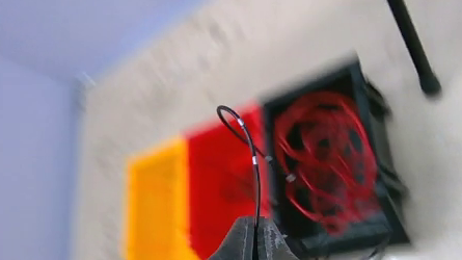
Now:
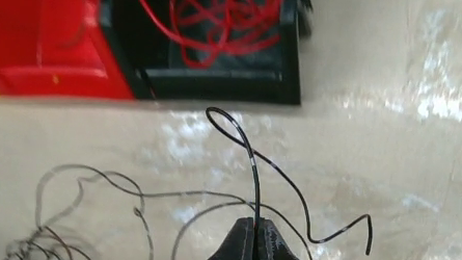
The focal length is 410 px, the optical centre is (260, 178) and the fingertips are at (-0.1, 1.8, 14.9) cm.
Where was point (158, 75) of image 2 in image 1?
[310, 242]
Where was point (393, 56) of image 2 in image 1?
out of view
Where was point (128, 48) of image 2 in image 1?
[289, 231]
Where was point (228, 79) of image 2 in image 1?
[356, 235]
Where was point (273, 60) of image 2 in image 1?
[381, 216]
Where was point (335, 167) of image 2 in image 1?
out of view
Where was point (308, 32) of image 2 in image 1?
[404, 192]
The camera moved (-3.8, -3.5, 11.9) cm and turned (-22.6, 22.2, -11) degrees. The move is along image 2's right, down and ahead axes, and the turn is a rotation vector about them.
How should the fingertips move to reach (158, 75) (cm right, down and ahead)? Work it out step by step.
Same point in image 1: (310, 242)
Lens distortion: small, but the parallax is too slight for a reliable depth
Estimated depth: about 27.4 cm
Right of the camera = (x - centre x) * depth / focal length = (158 - 260) * 27.4 / 410 = -6.8 cm
Down from the camera = (y - centre y) * depth / focal length = (75 - 178) * 27.4 / 410 = -6.9 cm
Offset = (right, down, depth) - fingertips = (-6.8, -6.9, 27.4) - (-0.1, 1.8, 14.9) = (-6.7, -8.7, 12.5) cm
If I closed now, would that point be between the fingertips? no
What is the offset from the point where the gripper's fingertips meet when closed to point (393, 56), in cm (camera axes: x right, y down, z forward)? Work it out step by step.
Same point in image 1: out of view, so can't triangulate
Estimated depth: about 27.9 cm
Right of the camera: about 9.2 cm
Down from the camera: about -8.4 cm
Offset = (right, down, depth) - fingertips = (9.2, -8.4, 27.9) - (-0.1, 1.8, 14.9) = (9.3, -10.2, 13.0) cm
If I closed now, would that point be between the fingertips? no
